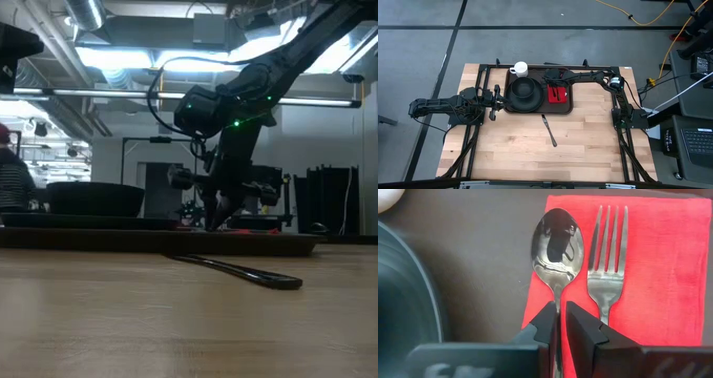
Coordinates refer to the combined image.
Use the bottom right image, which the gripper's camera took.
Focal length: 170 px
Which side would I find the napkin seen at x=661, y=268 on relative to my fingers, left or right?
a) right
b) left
a
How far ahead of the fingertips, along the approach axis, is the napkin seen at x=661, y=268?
0.013 m.
